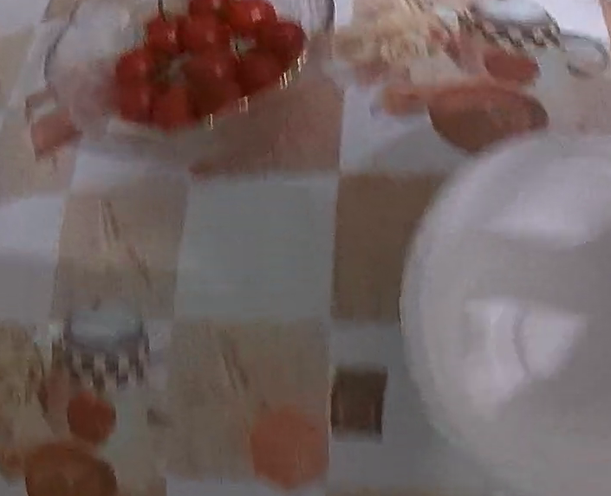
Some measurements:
Input: Depth reading at the point at column 100, row 63? Tell me briefly.
Output: Approximately 9.4 in.
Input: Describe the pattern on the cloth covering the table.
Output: It has a patchwork of pale and tan squares with printed food and jar pictures.
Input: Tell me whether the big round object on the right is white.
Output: Yes, it is white.
Input: What distance is the spot seen at column 585, row 329 from the camera at? Tell me briefly.
Output: I'd estimate 7.7 in.
Input: Say how far the checkered tablecloth seen at column 255, row 267 is from the spot seen at column 585, row 329. Tell me briefly.
Output: approx 5.6 in
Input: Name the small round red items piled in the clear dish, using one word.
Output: Tomatoes
Input: Give the depth of the point at column 585, row 451 relative to the camera. Tell me briefly.
Output: About 6.5 in from the camera.
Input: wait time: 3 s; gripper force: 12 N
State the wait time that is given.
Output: 3 seconds
